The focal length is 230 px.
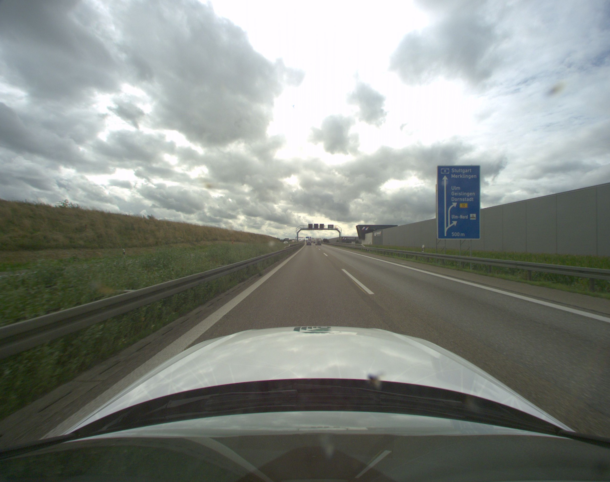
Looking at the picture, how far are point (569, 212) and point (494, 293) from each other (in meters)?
69.0

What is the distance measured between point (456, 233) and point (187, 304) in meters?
19.3

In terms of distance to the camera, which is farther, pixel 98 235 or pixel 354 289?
pixel 98 235

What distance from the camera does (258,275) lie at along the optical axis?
11.0m

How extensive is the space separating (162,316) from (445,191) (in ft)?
65.2

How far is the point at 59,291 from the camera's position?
299cm

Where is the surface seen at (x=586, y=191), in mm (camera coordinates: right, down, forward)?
(57409, -9812, 47247)

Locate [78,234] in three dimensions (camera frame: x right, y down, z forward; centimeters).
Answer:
(-2440, -56, 2408)

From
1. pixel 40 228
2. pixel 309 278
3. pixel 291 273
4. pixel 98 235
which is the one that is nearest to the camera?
pixel 309 278

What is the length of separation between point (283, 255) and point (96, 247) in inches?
783

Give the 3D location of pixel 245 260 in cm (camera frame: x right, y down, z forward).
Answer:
(-276, 90, 983)

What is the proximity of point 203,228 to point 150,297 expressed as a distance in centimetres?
6049

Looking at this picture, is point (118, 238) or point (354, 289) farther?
point (118, 238)

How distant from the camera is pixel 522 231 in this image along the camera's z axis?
61.9 metres

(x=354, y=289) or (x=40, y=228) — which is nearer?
(x=354, y=289)

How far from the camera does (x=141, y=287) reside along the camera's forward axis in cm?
411

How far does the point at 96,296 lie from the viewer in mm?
3319

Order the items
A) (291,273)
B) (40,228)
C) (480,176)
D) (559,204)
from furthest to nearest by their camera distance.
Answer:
(559,204), (40,228), (480,176), (291,273)

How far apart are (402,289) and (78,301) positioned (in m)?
7.42

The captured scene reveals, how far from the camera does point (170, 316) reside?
4548mm

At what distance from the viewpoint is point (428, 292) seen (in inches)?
265

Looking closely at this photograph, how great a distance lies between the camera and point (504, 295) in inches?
249

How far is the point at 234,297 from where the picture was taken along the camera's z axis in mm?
6531
